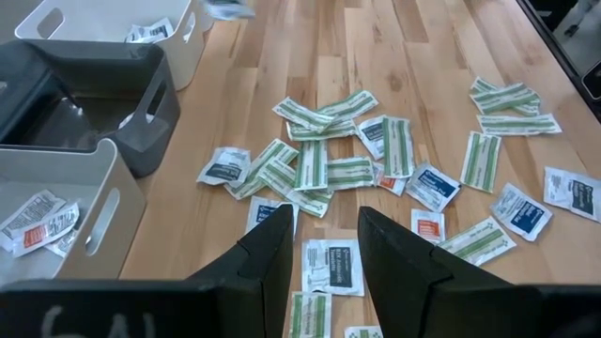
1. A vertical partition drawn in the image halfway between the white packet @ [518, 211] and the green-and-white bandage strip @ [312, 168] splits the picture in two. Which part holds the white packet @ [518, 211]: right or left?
Right.
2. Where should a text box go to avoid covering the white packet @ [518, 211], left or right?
Left.
